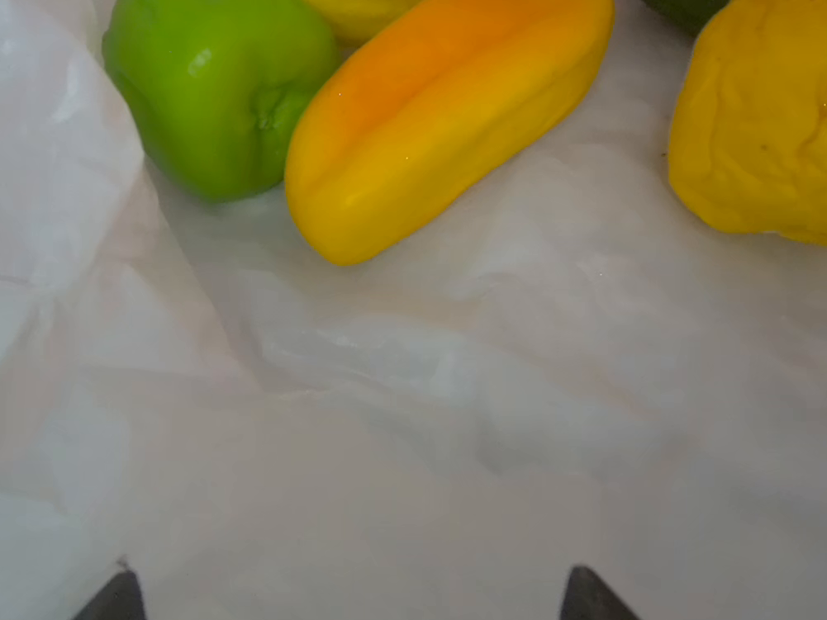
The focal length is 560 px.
Question: Turning the camera which way, right or left, would fail to move the green apple toward the centre of the frame?
Answer: right

Question: If a tool must reach the green apple from the side not facing the orange oblong fruit at <478, 70>, is that left or right, from the camera's view?
Answer: left

Question: To approach the orange oblong fruit at <478, 70> from its side facing toward the gripper, should you come in from the right or left, in the camera's view?
Answer: left

